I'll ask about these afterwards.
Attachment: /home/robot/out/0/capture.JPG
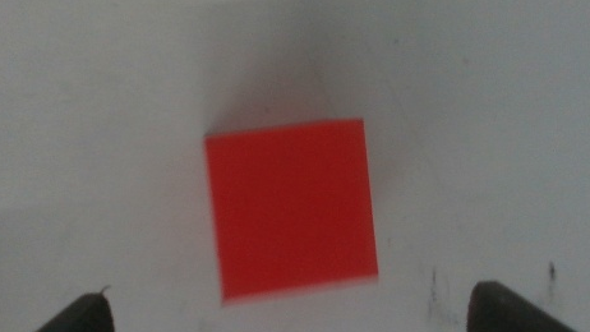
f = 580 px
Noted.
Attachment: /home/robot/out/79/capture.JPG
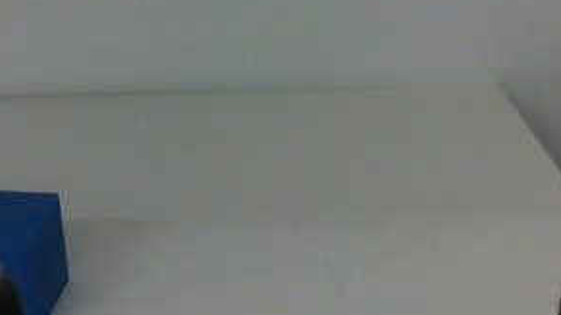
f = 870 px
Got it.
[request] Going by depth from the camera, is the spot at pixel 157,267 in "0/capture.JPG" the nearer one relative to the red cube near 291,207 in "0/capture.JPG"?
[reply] no
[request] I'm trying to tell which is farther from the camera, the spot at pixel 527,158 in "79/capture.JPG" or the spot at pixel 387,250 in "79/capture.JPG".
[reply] the spot at pixel 527,158 in "79/capture.JPG"
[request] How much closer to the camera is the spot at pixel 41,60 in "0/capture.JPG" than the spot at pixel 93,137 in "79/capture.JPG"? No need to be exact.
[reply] 37 cm
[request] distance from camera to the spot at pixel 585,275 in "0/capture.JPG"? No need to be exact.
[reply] 26 cm
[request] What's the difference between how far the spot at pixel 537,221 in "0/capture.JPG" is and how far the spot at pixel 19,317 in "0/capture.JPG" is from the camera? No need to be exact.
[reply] 3 cm
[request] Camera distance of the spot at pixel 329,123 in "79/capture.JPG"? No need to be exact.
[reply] 61 cm
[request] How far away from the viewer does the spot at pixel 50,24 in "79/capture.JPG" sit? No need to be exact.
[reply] 63 cm
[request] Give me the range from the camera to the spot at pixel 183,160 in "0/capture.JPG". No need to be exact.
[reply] 22 cm
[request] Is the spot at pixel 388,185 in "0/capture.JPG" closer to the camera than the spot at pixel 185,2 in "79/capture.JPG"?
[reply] yes
